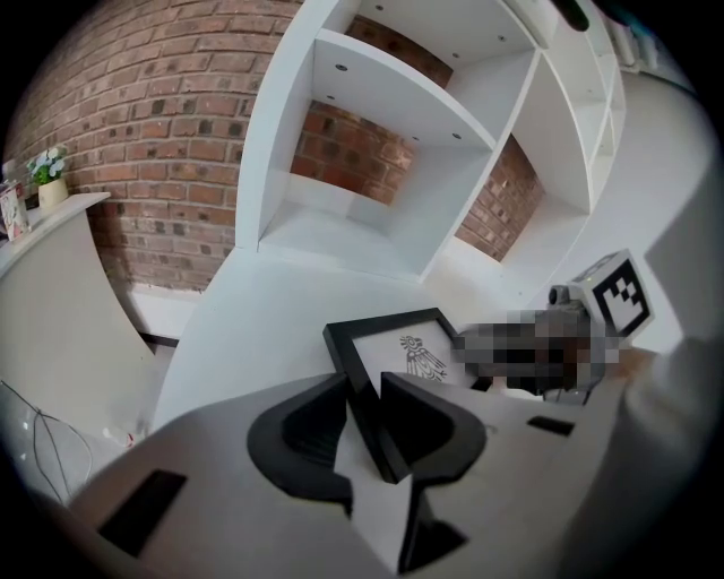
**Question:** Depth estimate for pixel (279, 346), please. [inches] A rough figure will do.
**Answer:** About 5 in from the camera.

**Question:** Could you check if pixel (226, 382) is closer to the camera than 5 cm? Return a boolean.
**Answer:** False

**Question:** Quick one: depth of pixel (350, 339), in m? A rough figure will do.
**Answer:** The camera is 0.13 m from pixel (350, 339).

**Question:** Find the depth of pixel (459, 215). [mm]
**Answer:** Its depth is about 228 mm.

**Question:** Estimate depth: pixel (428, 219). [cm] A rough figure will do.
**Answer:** Close to 29 cm.

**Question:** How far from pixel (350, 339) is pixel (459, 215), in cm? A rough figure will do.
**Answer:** Straight line: 24 cm.

